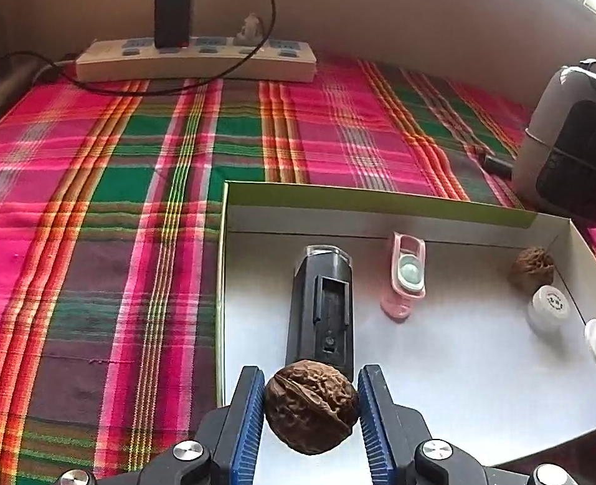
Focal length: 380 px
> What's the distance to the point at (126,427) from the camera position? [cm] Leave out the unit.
13.0
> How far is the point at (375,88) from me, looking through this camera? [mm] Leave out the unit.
410
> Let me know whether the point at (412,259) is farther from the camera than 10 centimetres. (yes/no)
Yes
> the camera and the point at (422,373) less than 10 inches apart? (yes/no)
Yes
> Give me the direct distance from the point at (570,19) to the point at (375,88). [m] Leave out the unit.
0.383
